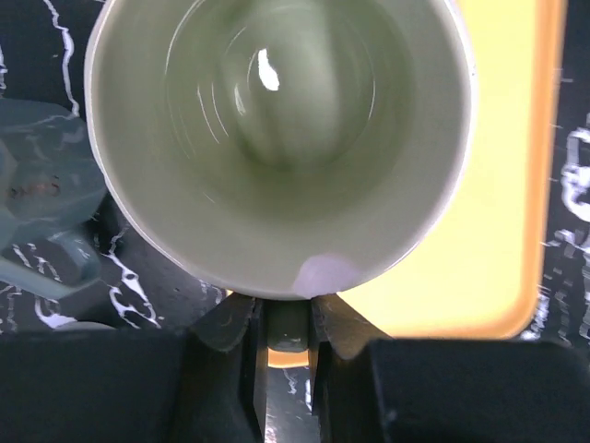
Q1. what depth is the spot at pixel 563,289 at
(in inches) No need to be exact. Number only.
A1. 11

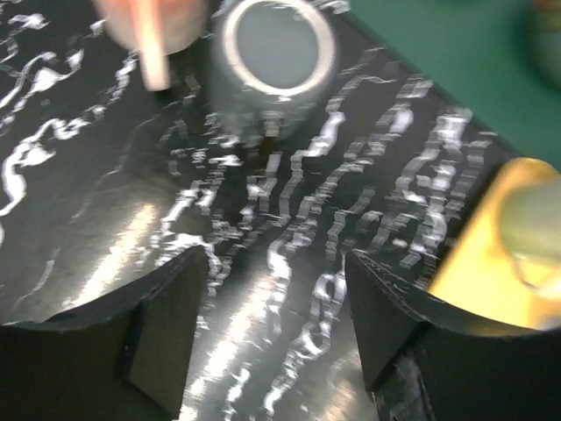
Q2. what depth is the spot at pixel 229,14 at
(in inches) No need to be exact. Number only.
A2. 9

